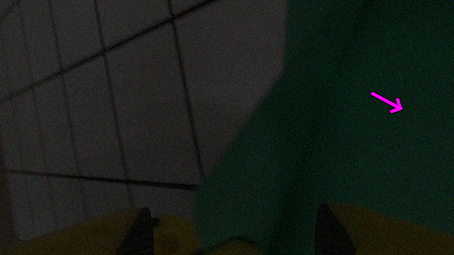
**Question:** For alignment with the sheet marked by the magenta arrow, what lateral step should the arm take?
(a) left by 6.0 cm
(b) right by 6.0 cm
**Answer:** b

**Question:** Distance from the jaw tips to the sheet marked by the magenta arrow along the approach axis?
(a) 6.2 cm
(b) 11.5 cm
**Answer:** a

